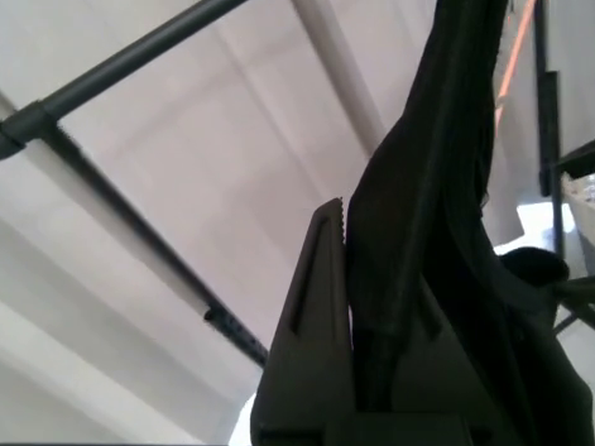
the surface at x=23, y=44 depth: 71.4 cm
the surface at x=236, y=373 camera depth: 127.8 cm
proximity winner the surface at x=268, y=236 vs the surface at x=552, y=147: the surface at x=552, y=147
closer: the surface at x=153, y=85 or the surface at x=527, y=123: the surface at x=153, y=85
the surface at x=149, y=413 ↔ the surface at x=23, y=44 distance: 99.7 cm
